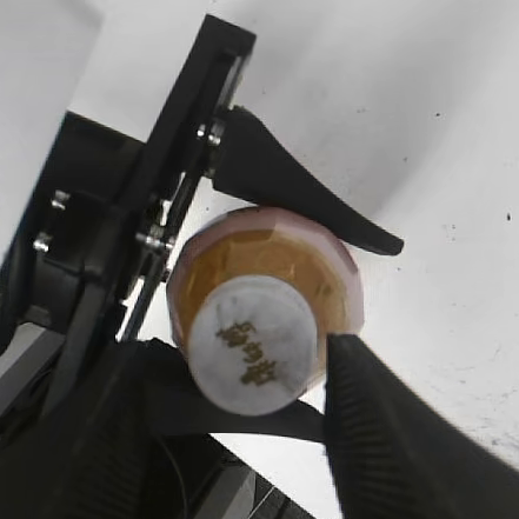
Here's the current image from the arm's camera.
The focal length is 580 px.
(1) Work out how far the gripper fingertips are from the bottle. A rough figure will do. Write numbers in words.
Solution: twenty-two millimetres
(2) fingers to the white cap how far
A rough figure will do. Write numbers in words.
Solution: nine millimetres
